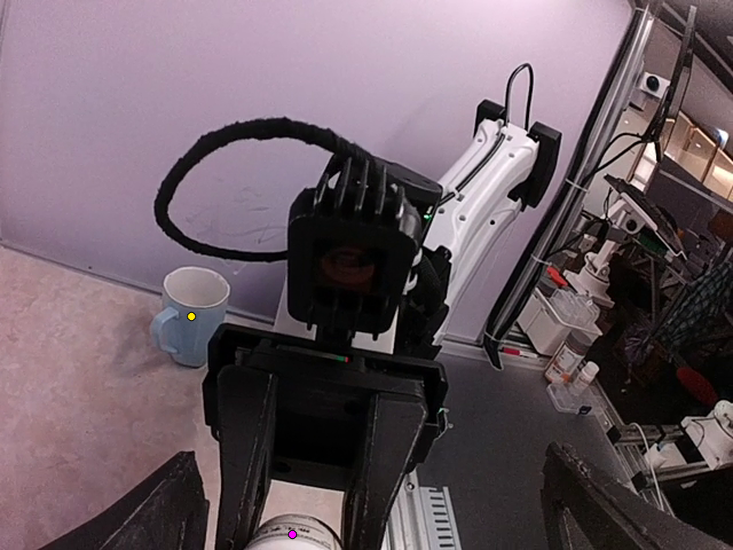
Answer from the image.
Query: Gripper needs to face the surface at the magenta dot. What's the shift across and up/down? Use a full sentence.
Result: In the wrist camera view, aligning the jaws with the surface at the magenta dot takes a move of 22 mm to the left and 17 mm down.
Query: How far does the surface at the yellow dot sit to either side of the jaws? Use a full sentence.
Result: Relative to the jaws, the side-to-side position of the surface at the yellow dot is 198 mm to the left.
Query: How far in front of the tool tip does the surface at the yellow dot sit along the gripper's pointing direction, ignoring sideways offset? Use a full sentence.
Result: The remaining forward travel before the fingers are even with the surface at the yellow dot is 301 mm.
